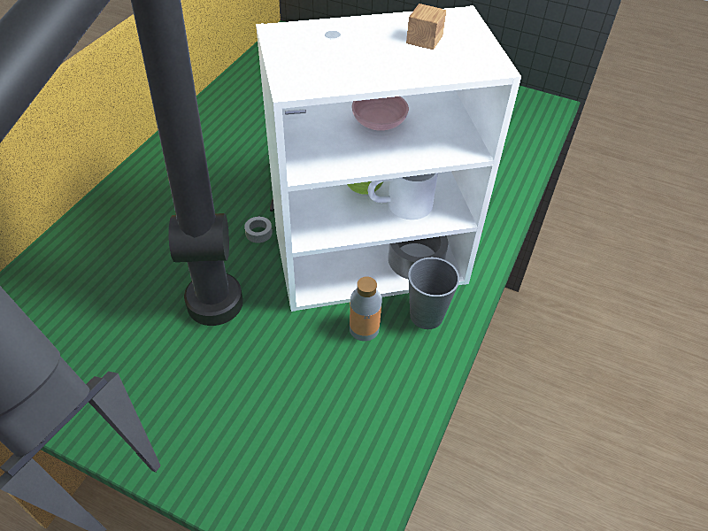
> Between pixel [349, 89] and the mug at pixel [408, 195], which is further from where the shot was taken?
The mug at pixel [408, 195]
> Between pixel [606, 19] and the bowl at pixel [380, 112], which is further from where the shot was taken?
Pixel [606, 19]
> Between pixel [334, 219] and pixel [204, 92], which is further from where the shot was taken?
Pixel [204, 92]
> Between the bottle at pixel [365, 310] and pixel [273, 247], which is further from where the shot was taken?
Pixel [273, 247]
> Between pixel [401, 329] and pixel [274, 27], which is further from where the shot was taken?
Pixel [401, 329]
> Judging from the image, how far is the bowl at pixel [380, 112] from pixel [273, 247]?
Around 13.2 in
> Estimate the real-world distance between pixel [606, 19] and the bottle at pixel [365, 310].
Around 33.4 in
